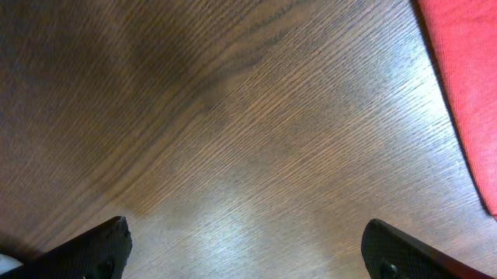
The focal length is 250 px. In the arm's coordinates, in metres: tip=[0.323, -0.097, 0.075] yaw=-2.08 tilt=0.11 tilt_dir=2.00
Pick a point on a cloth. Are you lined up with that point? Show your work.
Cloth: pixel (461, 19)
Where the gripper would land: (255, 127)
Error right in the image ~ 0.102 m
Error up in the image ~ 0.068 m
Image right, in the arm's axes = (cos(yaw), sin(yaw)) = (cos(-2.08), sin(-2.08)) = (-0.487, -0.873)
Image up, in the arm's axes = (-sin(yaw), cos(yaw)) = (0.873, -0.487)
Move = error right * image right + error up * image up = 0.102 * (-0.487, -0.873) + 0.068 * (0.873, -0.487) = (0.010, -0.122) m
Goal = tip + move = (0.323, -0.097) + (0.010, -0.122) = (0.333, -0.219) m
Distance to move = sqrt(0.010**2 + (-0.122)**2) = 0.122 m
Lined up (within 0.02 m)? 0.122 >= 0.02, so no
